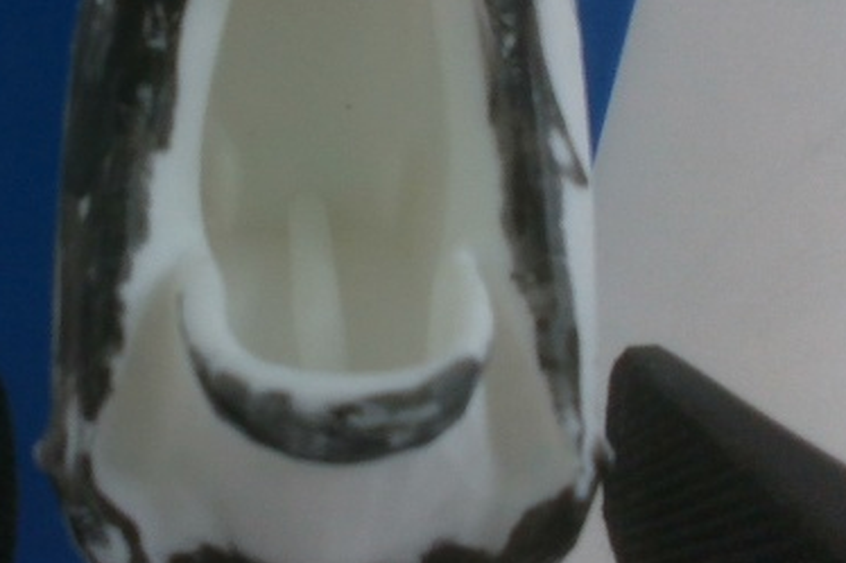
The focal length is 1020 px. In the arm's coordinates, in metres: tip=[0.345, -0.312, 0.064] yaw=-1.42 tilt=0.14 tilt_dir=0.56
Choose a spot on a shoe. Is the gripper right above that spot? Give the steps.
Shoe: at (324, 184)
Spot straight below the gripper: (329, 334)
Error right in the image ~ 0.002 m
Error up in the image ~ 0.033 m
Image right, in the arm's axes = (cos(yaw), sin(yaw)) = (cos(-1.42), sin(-1.42)) = (0.150, -0.989)
Image up, in the arm's axes = (-sin(yaw), cos(yaw)) = (0.989, 0.150)
Move = error right * image right + error up * image up = 0.002 * (0.150, -0.989) + 0.033 * (0.989, 0.150) = (0.033, 0.003) m
Goal = tip + move = (0.345, -0.312) + (0.033, 0.003) = (0.378, -0.309) m
Length of the move = sqrt(0.033**2 + 0.003**2) = 0.033 m
Lined up (within 0.02 m)? 0.033 >= 0.02, so no
